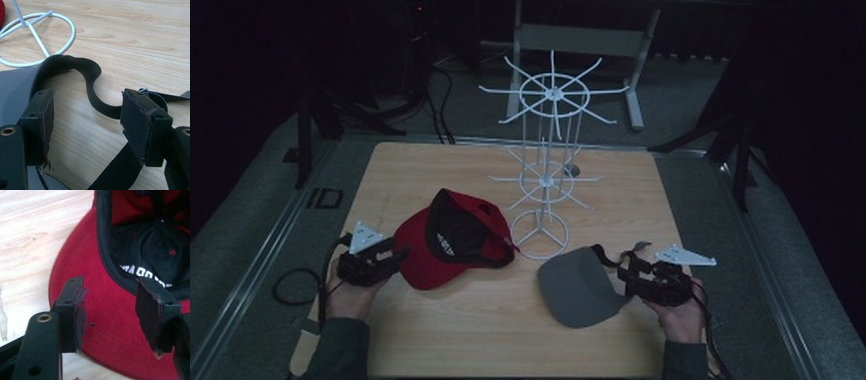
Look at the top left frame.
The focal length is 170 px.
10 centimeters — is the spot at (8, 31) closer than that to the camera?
No.

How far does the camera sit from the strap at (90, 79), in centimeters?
I'd say 20.1 centimeters.

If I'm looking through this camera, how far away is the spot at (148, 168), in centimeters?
It's about 16.0 centimeters away.

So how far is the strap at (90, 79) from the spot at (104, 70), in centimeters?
roughly 3.5 centimeters

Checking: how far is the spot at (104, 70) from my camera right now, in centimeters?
Estimated at 22.8 centimeters.

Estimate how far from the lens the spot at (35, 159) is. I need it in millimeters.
Roughly 75 millimeters from the viewpoint.

